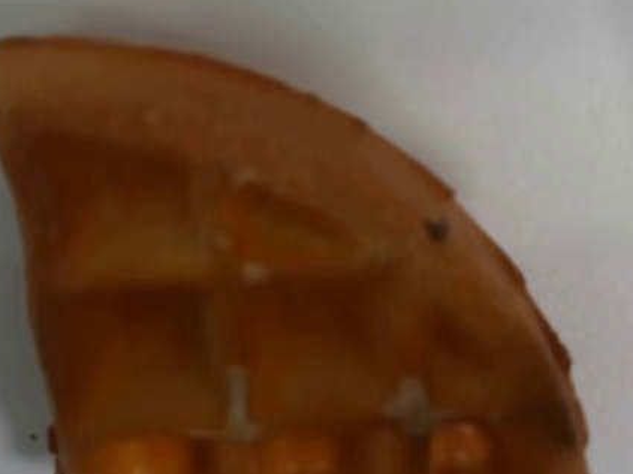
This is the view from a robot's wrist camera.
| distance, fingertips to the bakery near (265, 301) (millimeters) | 17 |
